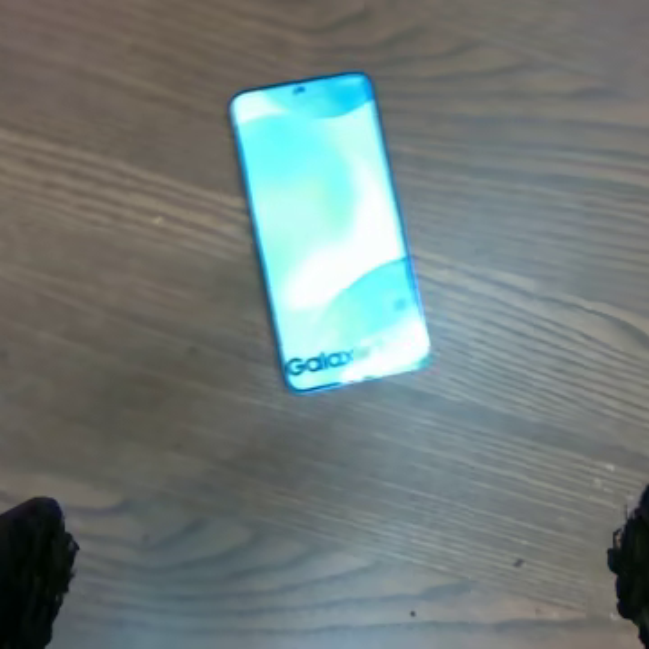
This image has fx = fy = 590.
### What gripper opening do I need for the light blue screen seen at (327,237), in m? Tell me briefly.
Width-wise, the light blue screen seen at (327,237) comes in at 0.075 metres.

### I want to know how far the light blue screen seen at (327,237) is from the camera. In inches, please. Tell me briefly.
The range from the camera to the light blue screen seen at (327,237) is 11.7 inches.

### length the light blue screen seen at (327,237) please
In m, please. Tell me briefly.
The length of the light blue screen seen at (327,237) is about 0.156 metres.

